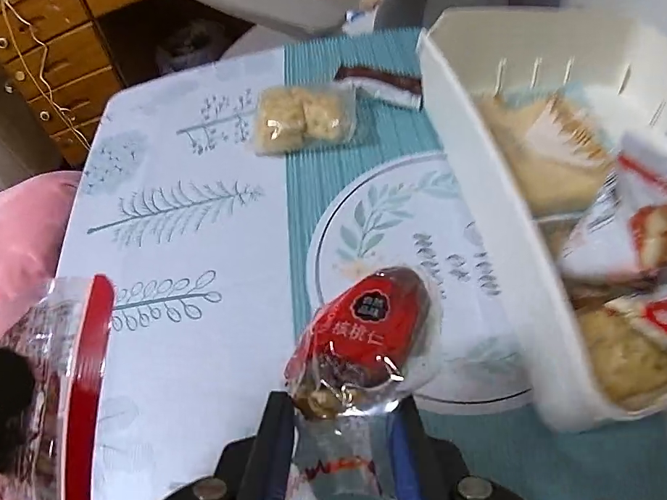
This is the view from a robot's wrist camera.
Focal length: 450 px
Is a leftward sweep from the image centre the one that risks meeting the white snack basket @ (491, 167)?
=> no
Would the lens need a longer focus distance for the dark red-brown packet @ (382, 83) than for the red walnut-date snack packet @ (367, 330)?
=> yes
